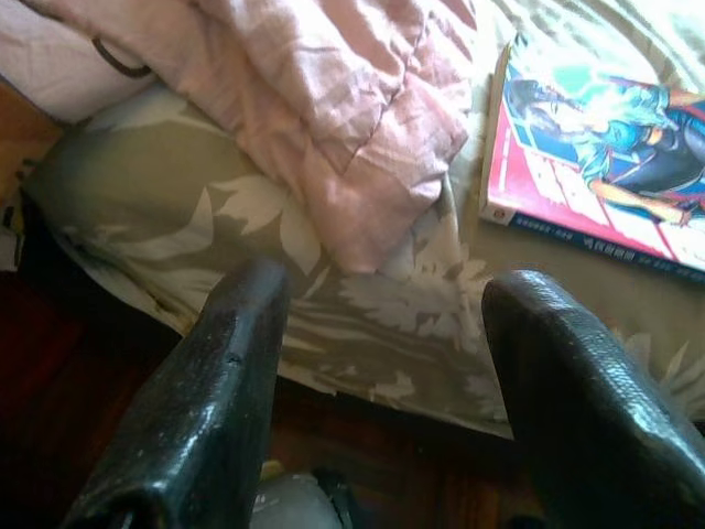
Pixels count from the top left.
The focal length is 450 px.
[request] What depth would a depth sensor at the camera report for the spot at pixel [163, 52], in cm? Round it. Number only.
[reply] 24
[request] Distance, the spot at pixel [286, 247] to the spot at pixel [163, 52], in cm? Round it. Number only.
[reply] 12
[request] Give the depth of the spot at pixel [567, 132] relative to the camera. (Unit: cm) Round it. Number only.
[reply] 28
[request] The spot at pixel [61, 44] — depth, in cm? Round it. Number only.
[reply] 22
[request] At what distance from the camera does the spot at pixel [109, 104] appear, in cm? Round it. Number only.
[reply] 24
